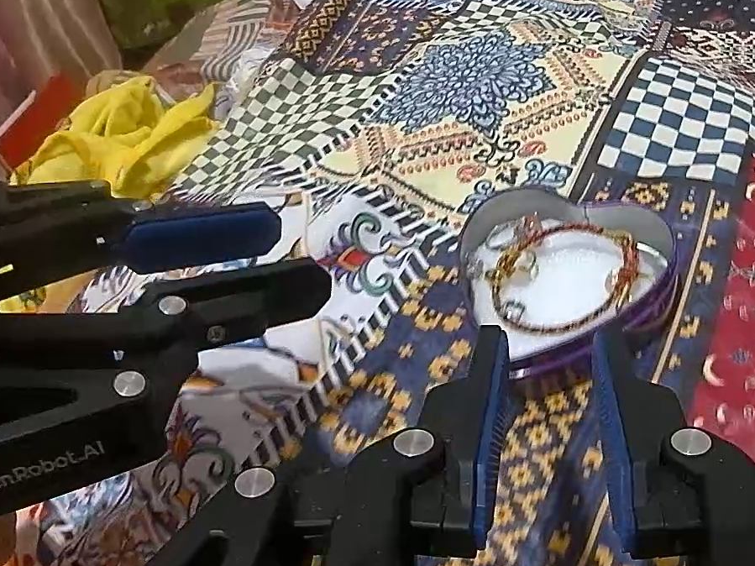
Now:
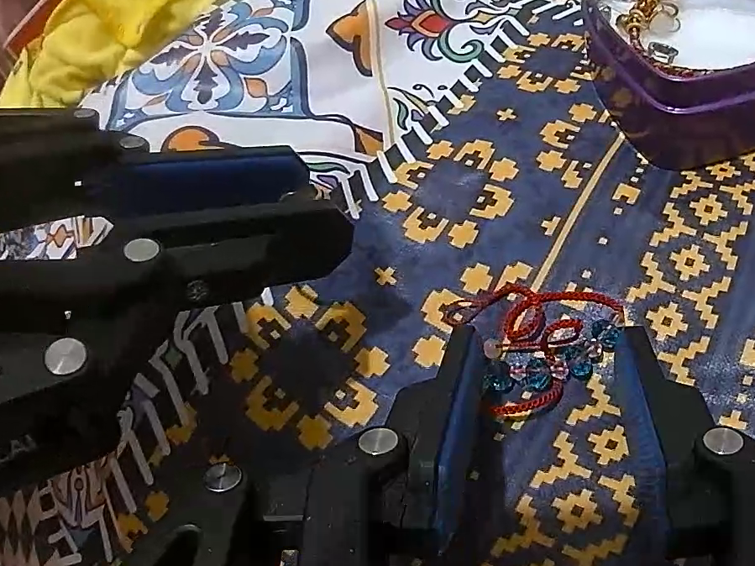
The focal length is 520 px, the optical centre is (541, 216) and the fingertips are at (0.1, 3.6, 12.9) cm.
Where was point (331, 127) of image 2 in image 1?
[280, 361]
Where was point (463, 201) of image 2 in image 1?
[373, 423]
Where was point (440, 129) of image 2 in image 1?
[359, 360]
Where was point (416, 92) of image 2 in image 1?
[343, 323]
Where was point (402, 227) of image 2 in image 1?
[334, 441]
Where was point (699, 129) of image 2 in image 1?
[538, 371]
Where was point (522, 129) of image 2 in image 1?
[416, 366]
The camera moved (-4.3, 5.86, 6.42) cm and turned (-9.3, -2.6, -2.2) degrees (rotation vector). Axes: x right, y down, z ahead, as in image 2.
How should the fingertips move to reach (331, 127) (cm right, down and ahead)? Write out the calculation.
In image 1: (280, 361)
Lens distortion: too large to triangulate
Depth by eye: about 16.6 cm
Right of the camera: about -7.2 cm
Down from the camera: about -3.0 cm
From the fingertips = (right, down, depth) - fingertips = (-7.2, -3.0, 16.6) - (0.1, 3.6, 12.9) = (-7.3, -6.6, 3.7) cm
Between the fingers? no
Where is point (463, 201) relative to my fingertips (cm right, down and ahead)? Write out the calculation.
In image 1: (373, 423)
Lens distortion: too large to triangulate
Depth by eye: about 15.9 cm
Right of the camera = (x - centre x) * depth / focal length = (463 - 541) * 15.9 / 520 = -2.4 cm
Down from the camera = (y - centre y) * depth / focal length = (201 - 216) * 15.9 / 520 = -0.5 cm
From the fingertips = (right, down, depth) - fingertips = (-2.4, -0.5, 15.9) - (0.1, 3.6, 12.9) = (-2.5, -4.1, 3.0) cm
Between the fingers? no
